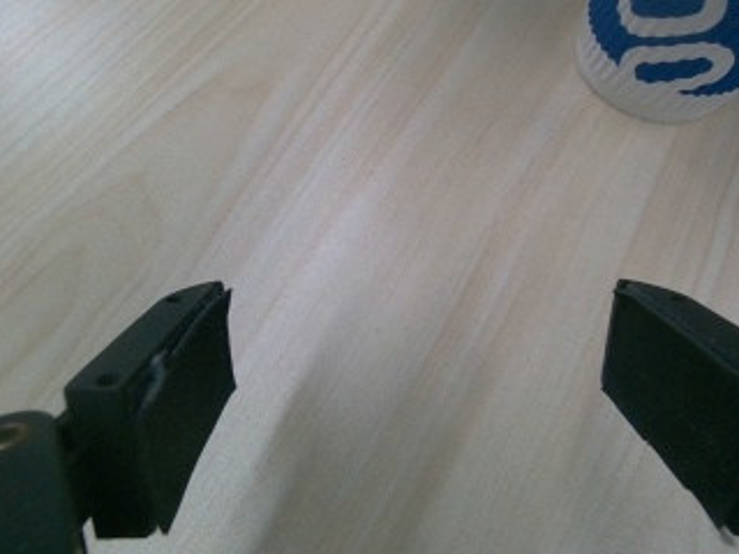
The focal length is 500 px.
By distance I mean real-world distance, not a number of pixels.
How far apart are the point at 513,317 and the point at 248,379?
0.079m

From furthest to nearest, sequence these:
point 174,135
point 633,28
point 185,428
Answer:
point 174,135 → point 633,28 → point 185,428

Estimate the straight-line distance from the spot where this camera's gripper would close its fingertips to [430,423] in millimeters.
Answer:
41

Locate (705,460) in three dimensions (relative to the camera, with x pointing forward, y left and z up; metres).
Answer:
(0.072, -0.049, -0.027)

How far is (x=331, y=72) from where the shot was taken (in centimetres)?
18.1

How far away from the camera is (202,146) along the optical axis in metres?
0.169

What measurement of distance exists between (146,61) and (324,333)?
12.2 centimetres

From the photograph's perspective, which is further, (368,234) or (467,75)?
(467,75)

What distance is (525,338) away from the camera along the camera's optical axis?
0.147 meters

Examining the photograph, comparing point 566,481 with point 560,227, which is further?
point 560,227

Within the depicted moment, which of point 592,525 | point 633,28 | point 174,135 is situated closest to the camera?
point 592,525

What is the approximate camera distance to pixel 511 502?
5.16 inches

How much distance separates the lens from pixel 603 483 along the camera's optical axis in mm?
133

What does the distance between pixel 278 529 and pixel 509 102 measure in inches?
6.07

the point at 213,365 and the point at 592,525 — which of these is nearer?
the point at 213,365

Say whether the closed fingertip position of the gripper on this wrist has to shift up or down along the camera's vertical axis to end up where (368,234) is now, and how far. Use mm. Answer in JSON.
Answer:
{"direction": "up", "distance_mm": 21}

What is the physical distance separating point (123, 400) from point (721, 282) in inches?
6.57

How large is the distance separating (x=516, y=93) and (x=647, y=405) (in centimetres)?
12.9

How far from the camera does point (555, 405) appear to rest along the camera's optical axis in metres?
0.140

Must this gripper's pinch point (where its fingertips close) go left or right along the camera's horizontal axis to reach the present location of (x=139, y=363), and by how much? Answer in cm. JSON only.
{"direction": "left", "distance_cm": 4.1}

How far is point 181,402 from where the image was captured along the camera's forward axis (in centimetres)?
7.5

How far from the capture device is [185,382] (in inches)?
3.02

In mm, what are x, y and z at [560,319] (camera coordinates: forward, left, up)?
(149, -57, -13)

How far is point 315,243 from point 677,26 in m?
0.121

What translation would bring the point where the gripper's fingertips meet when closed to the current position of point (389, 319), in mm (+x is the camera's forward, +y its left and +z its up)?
(35, 4, -5)

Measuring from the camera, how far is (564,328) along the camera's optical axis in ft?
0.485

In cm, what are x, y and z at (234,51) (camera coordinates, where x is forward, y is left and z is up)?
(18.4, 5.0, 8.3)
